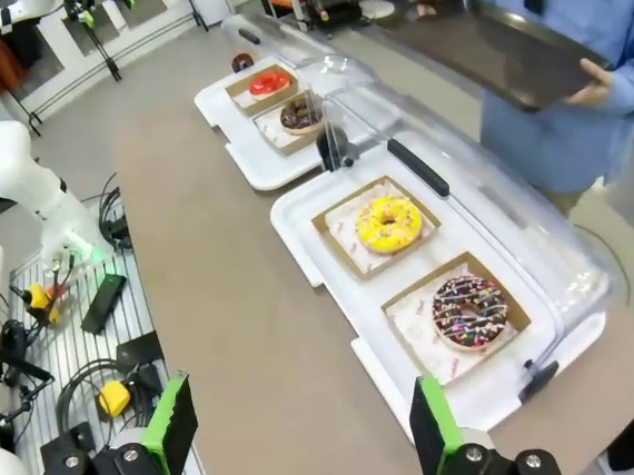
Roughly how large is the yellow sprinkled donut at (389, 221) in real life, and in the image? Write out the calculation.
Real size ≈ 9.2 cm
Edges: (360, 239), (417, 210)
Apparent size = √((417 - 360)² + (239 - 210)²) = 64 px
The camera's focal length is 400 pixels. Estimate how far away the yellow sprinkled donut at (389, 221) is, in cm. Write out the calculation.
Distance = focal length × real size / apparent size = 400 × 9.2 / 64 = 57.5 cm
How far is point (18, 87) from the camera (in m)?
3.226
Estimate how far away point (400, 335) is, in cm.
48.2
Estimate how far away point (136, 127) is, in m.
0.989
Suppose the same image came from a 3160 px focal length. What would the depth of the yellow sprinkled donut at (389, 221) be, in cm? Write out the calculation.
Distance = focal length × real size / apparent size = 3160 × 9.2 / 64 = 454.2 cm
